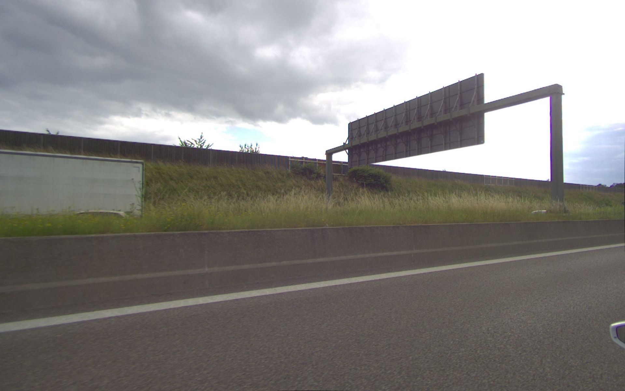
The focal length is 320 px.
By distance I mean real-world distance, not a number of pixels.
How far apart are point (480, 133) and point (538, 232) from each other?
10431 millimetres

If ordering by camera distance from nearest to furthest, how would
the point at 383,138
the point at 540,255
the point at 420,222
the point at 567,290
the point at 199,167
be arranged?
the point at 567,290 < the point at 420,222 < the point at 540,255 < the point at 383,138 < the point at 199,167

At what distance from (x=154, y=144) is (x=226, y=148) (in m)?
7.50

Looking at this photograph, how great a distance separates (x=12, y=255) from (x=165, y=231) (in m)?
1.85

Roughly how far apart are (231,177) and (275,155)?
8157 millimetres

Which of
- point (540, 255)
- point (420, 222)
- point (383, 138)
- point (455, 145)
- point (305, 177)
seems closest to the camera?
point (420, 222)

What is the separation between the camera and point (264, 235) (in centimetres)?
605

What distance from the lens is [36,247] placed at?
4363mm

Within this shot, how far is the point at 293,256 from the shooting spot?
6238mm

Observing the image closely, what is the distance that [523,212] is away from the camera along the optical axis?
11.6m

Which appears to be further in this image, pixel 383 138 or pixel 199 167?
pixel 199 167

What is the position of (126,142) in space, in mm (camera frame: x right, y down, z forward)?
(-19202, -5413, 32615)

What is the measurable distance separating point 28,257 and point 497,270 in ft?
27.3

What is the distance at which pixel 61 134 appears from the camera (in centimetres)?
2999

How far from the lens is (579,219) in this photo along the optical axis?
12.8 metres

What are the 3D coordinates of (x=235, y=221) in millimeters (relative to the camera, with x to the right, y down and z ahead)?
(-1555, 442, 6316)

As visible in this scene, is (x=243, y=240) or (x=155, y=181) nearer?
(x=243, y=240)

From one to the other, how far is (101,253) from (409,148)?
23143mm

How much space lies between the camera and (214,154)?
37.0 meters

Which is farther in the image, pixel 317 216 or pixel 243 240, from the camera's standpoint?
pixel 317 216

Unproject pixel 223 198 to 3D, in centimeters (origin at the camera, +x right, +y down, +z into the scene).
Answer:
(-895, 9, 3126)

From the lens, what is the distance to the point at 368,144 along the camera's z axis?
29012 millimetres

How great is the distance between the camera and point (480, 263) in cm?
766
